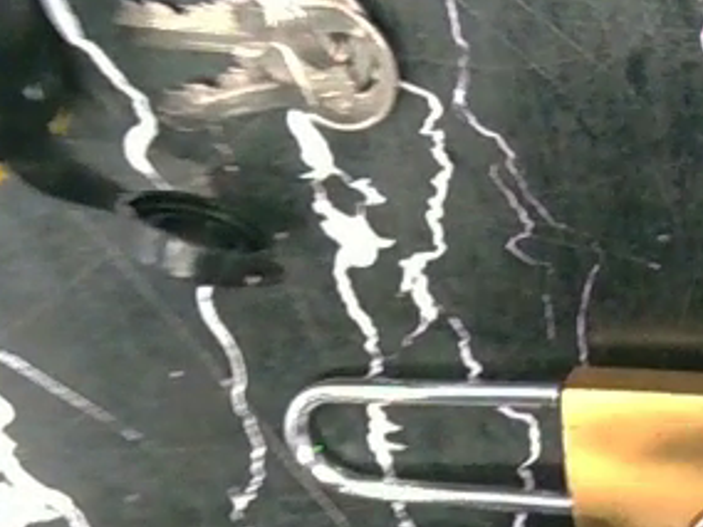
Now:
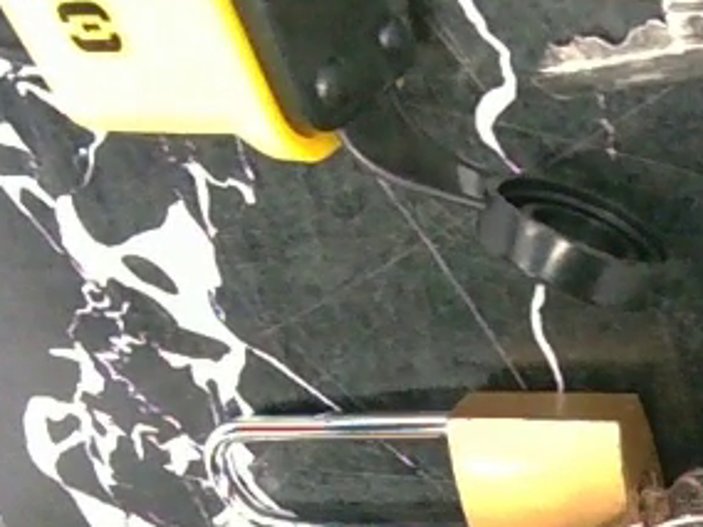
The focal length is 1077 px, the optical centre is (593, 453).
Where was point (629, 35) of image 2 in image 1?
[220, 80]
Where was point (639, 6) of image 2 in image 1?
[221, 58]
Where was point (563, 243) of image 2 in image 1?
[176, 242]
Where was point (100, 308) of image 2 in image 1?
out of view
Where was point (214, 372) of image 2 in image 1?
out of view
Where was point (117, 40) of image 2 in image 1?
out of view
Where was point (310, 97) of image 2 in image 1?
out of view
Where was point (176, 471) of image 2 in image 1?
out of view
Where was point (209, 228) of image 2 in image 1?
out of view
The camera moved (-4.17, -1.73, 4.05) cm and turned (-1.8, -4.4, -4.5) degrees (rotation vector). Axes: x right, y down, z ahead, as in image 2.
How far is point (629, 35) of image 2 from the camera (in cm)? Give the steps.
Match in image 1: (220, 80)
Lens distortion: small
With the camera's turn undone = (220, 80) rotated by (1.8, 4.4, 4.5) degrees = (338, 26)
Parallax in x = 338 - 629 = -291 px
Pixels from centre = 338 - 593 = -255 px
Depth = (focal length * move right - pixels from centre * move ahead) / parallax = (1077 * (-4.17) - (-255) * 4.05) / (-291) = (-4491.09 - (-1032.75)) / (-291) = -3458.34 / (-291) = 11.9 cm
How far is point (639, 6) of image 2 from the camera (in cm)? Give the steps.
Match in image 1: (221, 58)
Lens distortion: small
With the camera's turn undone = (221, 58) rotated by (1.8, 4.4, 4.5) degrees = (340, 4)
Parallax in x = 340 - 639 = -299 px
Pixels from centre = 340 - 593 = -253 px
Depth = (focal length * move right - pixels from centre * move ahead) / parallax = (1077 * (-4.17) - (-253) * 4.05) / (-299) = (-4491.09 - (-1024.65)) / (-299) = -3466.44 / (-299) = 11.6 cm
